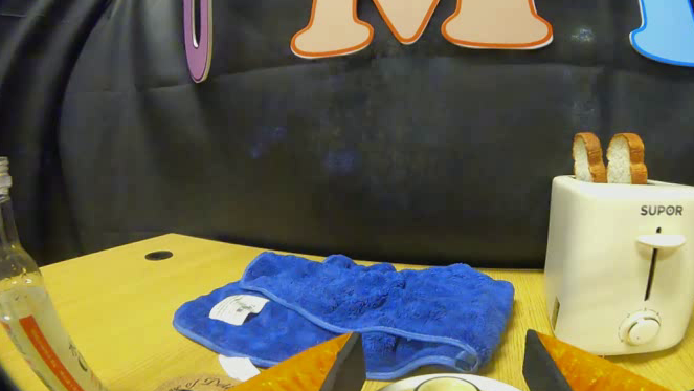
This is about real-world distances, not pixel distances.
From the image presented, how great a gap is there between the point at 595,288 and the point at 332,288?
0.873 ft

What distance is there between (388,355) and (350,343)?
13.3cm

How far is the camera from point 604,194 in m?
0.187

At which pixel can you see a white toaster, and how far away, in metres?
[626,263], 0.174 metres

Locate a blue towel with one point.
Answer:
[362, 310]

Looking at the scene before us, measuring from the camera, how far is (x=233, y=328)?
312 mm

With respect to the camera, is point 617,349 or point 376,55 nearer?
point 617,349

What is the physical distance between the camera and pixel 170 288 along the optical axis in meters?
0.432

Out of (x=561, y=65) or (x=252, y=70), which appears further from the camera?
(x=252, y=70)

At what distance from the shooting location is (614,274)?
0.594ft

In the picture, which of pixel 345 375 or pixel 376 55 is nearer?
pixel 345 375

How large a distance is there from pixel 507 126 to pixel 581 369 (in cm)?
38.5

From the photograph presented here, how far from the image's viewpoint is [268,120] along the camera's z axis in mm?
528

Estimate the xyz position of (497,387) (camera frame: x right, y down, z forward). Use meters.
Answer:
(0.069, 0.115, 0.134)

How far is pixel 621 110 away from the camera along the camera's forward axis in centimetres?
32.1

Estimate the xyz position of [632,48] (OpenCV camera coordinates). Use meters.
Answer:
(0.374, -0.242, 0.290)

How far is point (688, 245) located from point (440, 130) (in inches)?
13.55

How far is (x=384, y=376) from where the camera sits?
229mm

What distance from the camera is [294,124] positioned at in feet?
1.681

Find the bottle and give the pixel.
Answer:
(32, 310)
